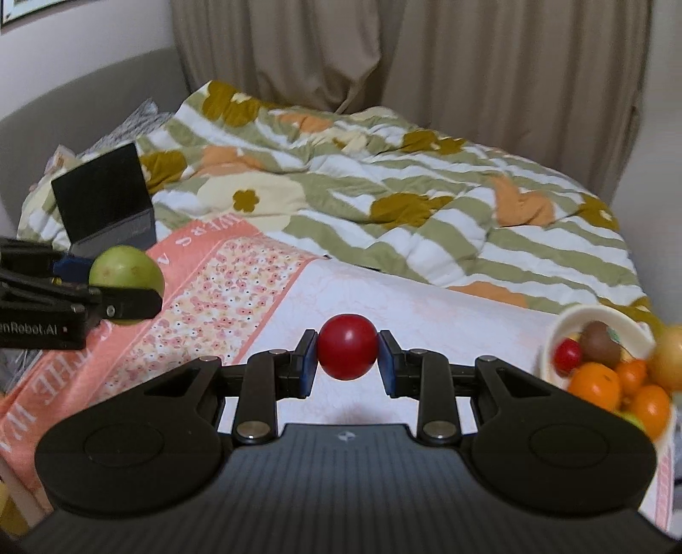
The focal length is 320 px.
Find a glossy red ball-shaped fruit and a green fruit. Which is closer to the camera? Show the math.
Glossy red ball-shaped fruit: pixel (346, 341), depth ≈ 12.8 cm
Green fruit: pixel (122, 266), depth ≈ 14.8 cm
Depths: 12.8 < 14.8
Closer to the camera: glossy red ball-shaped fruit
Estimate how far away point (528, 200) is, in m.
0.77
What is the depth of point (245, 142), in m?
0.93
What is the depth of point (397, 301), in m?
0.32
